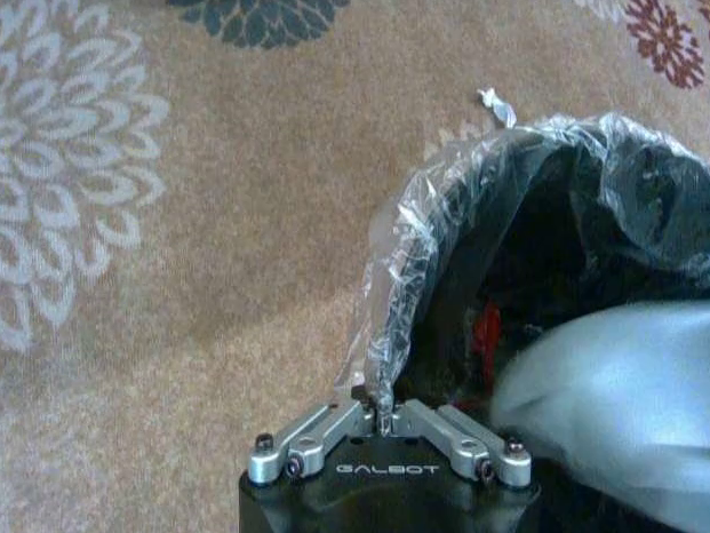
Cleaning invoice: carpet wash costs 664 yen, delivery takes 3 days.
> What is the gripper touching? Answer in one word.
Bag
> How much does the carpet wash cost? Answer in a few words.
664 yen
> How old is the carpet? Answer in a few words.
Can't tell from the photo.
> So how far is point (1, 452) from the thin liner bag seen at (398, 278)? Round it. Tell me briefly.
17 in
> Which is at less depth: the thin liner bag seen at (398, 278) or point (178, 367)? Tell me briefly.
Looks like the thin liner bag seen at (398, 278).
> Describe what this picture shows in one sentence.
A black and silver robot gripper is at the rim of a lined dark bin with a smooth pale object over it, on a tan carpet with flower patterns.
